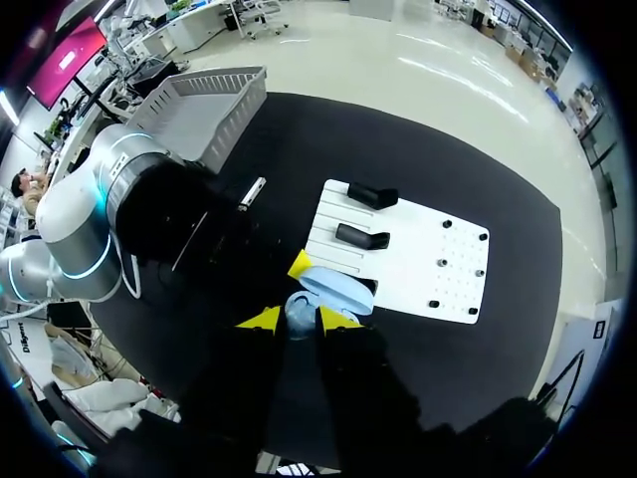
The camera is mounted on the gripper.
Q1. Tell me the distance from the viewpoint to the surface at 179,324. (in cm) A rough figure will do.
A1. about 28 centimetres

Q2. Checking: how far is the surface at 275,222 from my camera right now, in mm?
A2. about 304 millimetres

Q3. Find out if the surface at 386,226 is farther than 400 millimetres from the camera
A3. no

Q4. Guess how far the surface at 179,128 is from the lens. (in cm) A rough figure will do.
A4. about 39 centimetres

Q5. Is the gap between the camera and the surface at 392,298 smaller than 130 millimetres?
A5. no

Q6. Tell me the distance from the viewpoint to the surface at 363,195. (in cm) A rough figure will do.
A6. about 27 centimetres

